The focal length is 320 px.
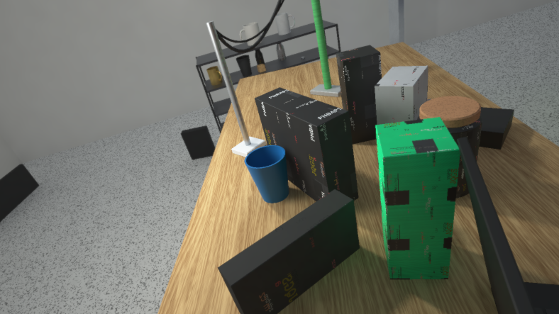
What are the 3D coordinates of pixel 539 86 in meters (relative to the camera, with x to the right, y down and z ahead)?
(1.804, -0.487, 2.252)

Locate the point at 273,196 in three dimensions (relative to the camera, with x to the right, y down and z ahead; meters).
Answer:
(-0.012, 0.074, 0.590)

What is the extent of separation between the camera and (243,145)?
2.613 feet

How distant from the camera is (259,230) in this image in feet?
1.793

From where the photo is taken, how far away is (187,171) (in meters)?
2.335

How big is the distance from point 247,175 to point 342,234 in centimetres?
32.0

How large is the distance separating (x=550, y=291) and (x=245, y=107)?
88.0 centimetres

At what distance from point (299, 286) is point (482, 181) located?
0.868 ft

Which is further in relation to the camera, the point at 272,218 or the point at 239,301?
the point at 272,218

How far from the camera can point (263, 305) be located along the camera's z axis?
386mm

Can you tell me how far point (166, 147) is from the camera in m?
2.786

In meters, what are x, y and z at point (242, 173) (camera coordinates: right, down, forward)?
(-0.084, 0.037, 0.716)

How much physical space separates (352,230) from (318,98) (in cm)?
61.4

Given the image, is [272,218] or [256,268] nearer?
[256,268]

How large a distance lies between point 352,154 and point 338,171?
3.6cm

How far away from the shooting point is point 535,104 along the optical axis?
2.075m

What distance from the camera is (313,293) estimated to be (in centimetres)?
42.3

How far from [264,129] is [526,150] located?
1.556 feet

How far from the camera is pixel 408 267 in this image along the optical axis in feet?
1.306

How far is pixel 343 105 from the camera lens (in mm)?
721
